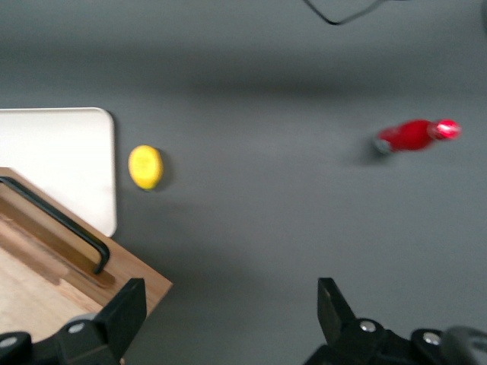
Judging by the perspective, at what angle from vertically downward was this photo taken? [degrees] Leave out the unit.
2
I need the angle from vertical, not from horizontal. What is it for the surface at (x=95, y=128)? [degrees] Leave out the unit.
89
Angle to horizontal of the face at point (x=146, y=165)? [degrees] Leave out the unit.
11
